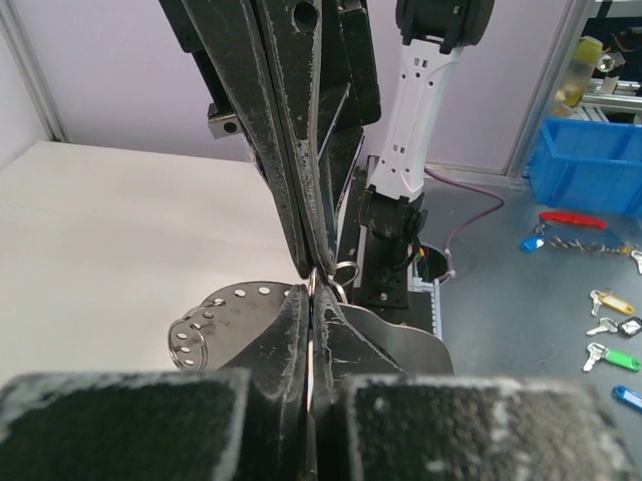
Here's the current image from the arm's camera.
- point-to-point distance point column 156, row 127–point column 483, row 77 (centimeters): 68.4
- point column 249, row 91 distance from lens (centimeters): 13.7
- camera depth of point column 281, row 111 (centimeters): 13.6
- depth reading for point column 156, row 127 (centimeters): 95.5
